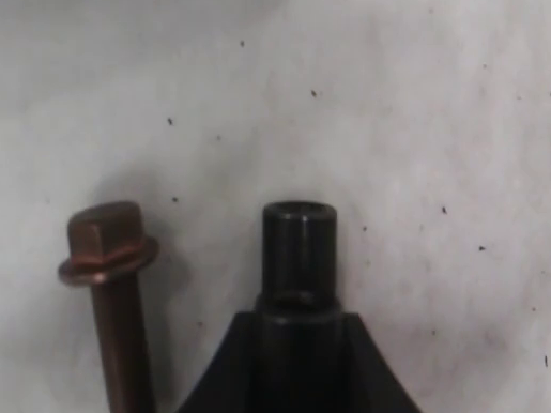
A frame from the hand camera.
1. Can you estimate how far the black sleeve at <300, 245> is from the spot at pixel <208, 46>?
46 mm
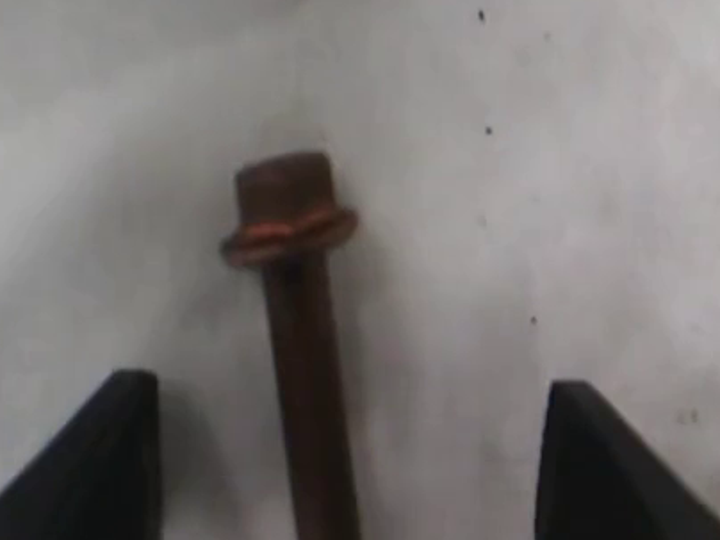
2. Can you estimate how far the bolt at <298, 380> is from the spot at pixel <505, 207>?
39 mm
